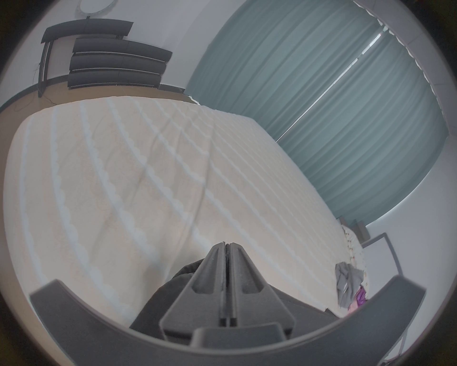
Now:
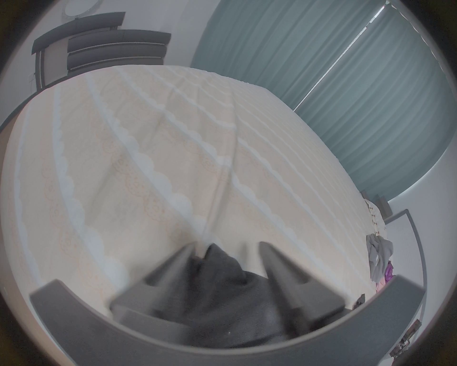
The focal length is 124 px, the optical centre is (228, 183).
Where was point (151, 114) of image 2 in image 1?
[134, 168]
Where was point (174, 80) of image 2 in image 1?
[160, 122]
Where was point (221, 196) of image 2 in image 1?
[182, 247]
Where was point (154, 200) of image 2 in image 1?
[135, 249]
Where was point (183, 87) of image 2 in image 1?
[166, 132]
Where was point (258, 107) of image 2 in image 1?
[236, 148]
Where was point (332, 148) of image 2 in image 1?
[312, 177]
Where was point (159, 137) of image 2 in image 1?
[139, 195]
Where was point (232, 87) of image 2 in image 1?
[216, 125]
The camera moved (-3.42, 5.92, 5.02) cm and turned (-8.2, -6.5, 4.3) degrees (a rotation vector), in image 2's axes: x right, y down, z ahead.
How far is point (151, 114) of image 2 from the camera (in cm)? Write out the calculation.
Match in image 1: (134, 168)
Lens distortion: too large to triangulate
Depth by eye ≈ 14.8 cm
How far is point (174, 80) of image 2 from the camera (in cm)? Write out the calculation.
Match in image 1: (160, 122)
Lens distortion: too large to triangulate
Depth by eye ≈ 23.8 cm
